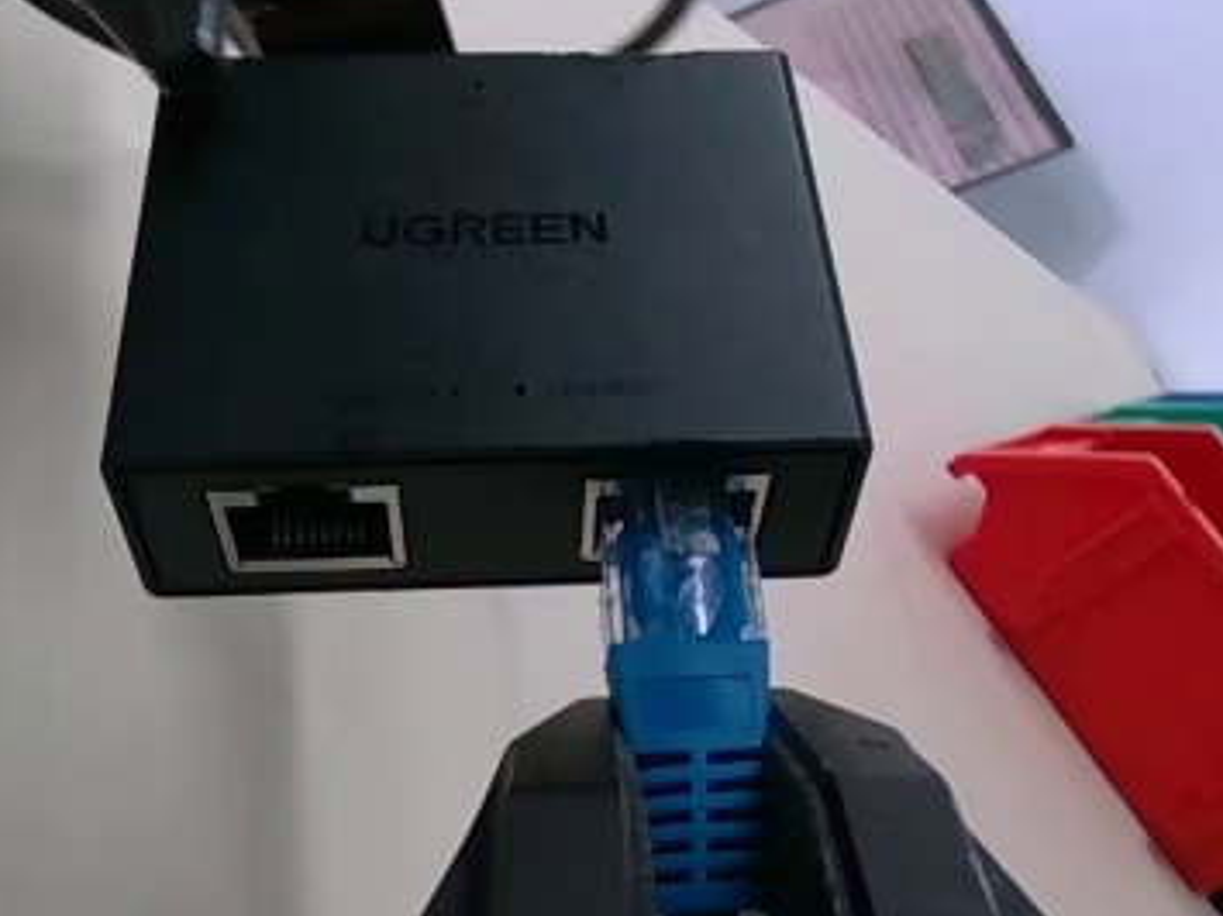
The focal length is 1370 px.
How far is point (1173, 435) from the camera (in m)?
0.536
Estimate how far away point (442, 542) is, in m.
0.120
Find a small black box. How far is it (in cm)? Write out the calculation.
Position in the image: (456, 290)
Edges: (124, 331), (840, 307)
Size in pixels = √((840 − 124)² + (331 − 307)²) = 716 px
True size ≈ 6.4 cm
Distance from the camera = focal length × true size / size in pixels = 1370 × 6.4 / 716 = 12.2 cm
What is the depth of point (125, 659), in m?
0.219
